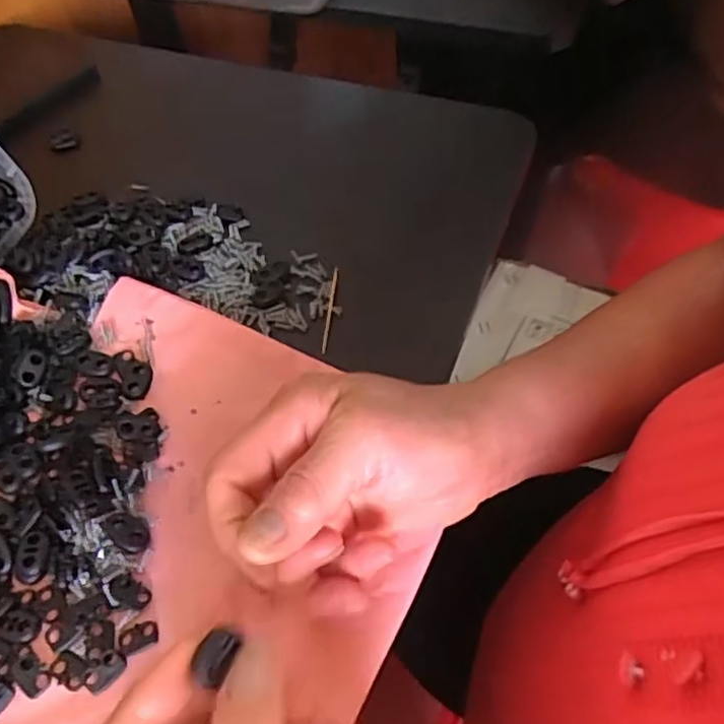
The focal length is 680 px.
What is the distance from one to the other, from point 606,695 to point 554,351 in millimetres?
160

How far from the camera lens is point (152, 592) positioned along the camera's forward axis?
313mm

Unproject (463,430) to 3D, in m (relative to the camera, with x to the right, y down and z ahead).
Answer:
(0.041, 0.027, 0.269)

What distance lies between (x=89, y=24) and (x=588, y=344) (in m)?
0.707

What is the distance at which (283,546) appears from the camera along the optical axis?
241 millimetres

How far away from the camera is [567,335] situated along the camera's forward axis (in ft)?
1.173

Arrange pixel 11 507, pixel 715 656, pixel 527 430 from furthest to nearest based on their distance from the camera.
pixel 11 507 > pixel 527 430 > pixel 715 656

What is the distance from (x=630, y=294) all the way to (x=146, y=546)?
0.289 meters

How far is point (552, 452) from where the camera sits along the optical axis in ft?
1.041

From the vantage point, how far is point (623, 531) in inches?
10.84

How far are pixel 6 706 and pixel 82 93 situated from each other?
494mm

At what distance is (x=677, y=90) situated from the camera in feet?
2.291

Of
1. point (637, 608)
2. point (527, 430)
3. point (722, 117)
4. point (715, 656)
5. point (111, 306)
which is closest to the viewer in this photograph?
point (715, 656)

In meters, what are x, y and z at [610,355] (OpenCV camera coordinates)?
(0.124, -0.003, 0.336)

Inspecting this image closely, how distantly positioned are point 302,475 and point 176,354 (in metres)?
0.171

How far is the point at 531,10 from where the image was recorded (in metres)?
0.836

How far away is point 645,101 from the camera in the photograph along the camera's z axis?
2.327 ft

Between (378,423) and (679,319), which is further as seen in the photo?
(679,319)

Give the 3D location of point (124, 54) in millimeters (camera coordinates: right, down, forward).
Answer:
(-201, -260, 579)

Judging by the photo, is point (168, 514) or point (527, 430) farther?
point (168, 514)

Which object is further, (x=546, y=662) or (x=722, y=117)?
(x=722, y=117)

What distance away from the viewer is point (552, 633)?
0.311m

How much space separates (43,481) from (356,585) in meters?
0.172
